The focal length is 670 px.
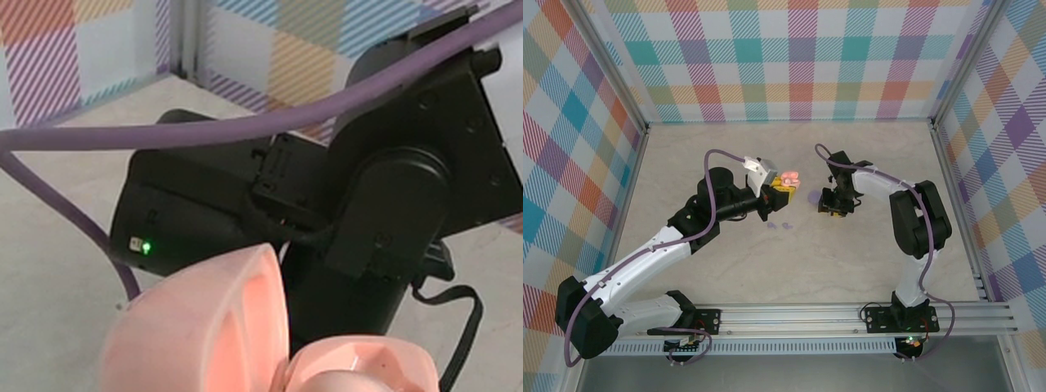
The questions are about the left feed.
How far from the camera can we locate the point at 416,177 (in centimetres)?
21.5

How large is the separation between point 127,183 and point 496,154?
0.475ft

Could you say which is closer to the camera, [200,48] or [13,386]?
[13,386]

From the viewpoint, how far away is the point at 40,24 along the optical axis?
71.5cm

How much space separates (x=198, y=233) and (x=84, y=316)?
27.4cm

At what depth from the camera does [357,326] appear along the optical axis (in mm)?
279

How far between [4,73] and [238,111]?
247 millimetres

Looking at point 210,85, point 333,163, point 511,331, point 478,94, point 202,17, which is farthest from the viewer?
point 210,85

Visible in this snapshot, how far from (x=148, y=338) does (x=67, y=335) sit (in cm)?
45.5

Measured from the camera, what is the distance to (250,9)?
0.840 metres

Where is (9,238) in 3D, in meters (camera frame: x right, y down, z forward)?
(-0.206, 0.036, 0.580)

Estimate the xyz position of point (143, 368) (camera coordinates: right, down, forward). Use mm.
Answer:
(-12, 18, 69)

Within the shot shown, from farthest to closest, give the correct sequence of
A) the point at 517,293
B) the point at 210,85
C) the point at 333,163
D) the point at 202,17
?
the point at 210,85
the point at 202,17
the point at 517,293
the point at 333,163

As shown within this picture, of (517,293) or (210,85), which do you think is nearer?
(517,293)

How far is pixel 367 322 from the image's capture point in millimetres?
278

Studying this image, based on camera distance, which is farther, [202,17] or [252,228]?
[202,17]

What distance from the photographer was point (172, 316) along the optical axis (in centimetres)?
7.2

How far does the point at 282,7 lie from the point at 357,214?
2.063ft

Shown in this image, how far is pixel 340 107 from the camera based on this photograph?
221mm

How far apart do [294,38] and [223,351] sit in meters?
0.778

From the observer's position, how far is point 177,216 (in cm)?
27.4

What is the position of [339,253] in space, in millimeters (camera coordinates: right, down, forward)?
(28, 21, 242)

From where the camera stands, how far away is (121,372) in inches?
2.76
